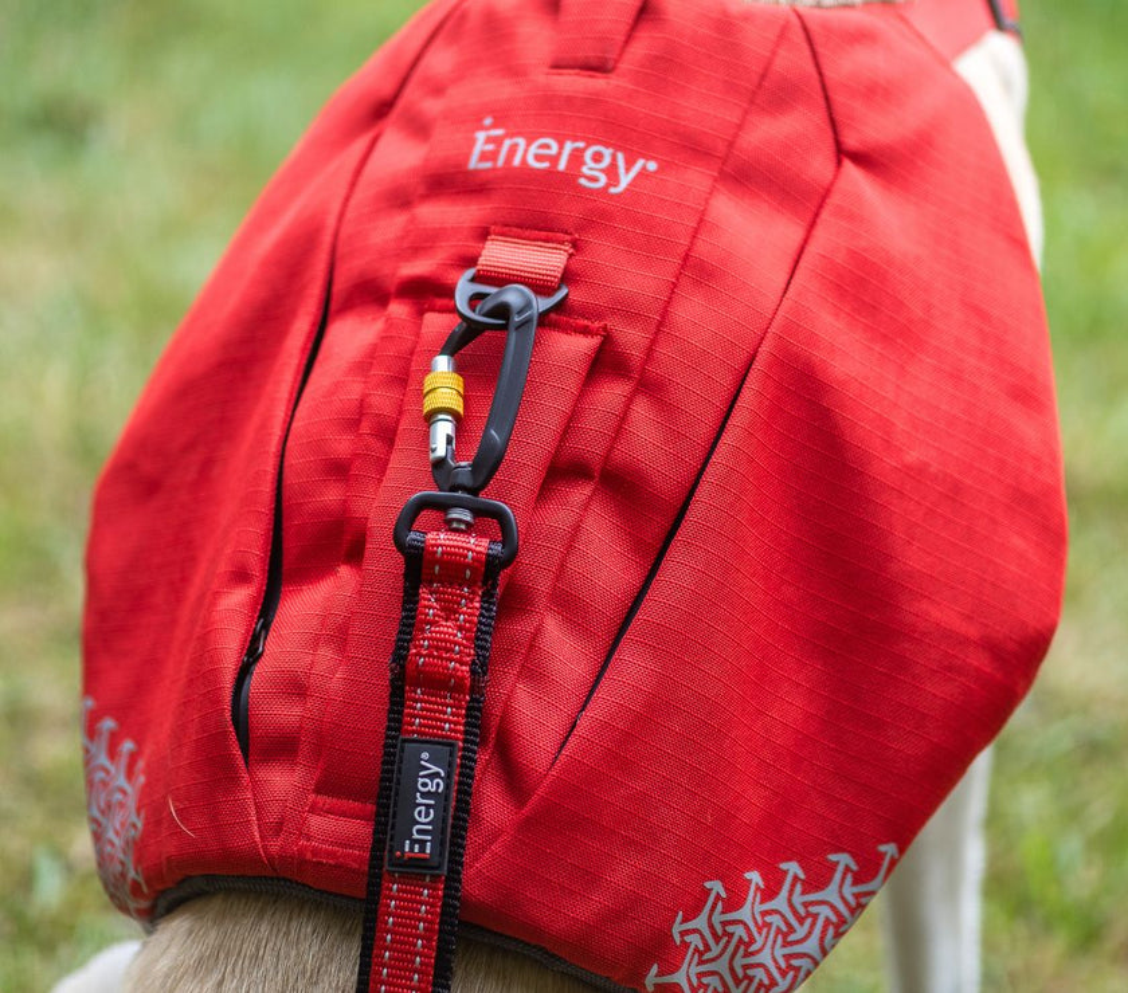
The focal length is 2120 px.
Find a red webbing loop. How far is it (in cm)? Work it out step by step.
Location: (524, 259)
Opposite edges: (478, 259), (570, 255)
Size in the image = sqrt((570 - 478)^2 + (259 - 255)^2) = 92 px
Physical size ≈ 2.7 cm
Distance = focal length * physical size / size in the image = 2120 * 2.7 / 92 = 62.2 cm
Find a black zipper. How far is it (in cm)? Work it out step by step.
Location: (271, 570)
Opposite edges: (243, 760), (328, 289)
Size in the image = sqrt((328 - 243)^2 + (760 - 289)^2) = 479 px
Physical size ≈ 14.1 cm
Distance = focal length * physical size / size in the image = 2120 * 14.1 / 479 = 62.4 cm
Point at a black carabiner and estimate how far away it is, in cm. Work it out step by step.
Location: (509, 377)
Opposite edges: (458, 490), (512, 283)
Size in the image = sqrt((512 - 458)^2 + (490 - 283)^2) = 214 px
Physical size ≈ 6.1 cm
Distance = focal length * physical size / size in the image = 2120 * 6.1 / 214 = 60.4 cm
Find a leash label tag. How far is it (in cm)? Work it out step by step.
Location: (422, 805)
Opposite edges: (415, 871), (429, 740)
Size in the image = sqrt((429 - 415)^2 + (871 - 740)^2) = 132 px
Physical size ≈ 3.6 cm
Distance = focal length * physical size / size in the image = 2120 * 3.6 / 132 = 57.8 cm
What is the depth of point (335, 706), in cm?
59.1
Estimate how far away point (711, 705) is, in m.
0.599
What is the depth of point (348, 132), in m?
0.727
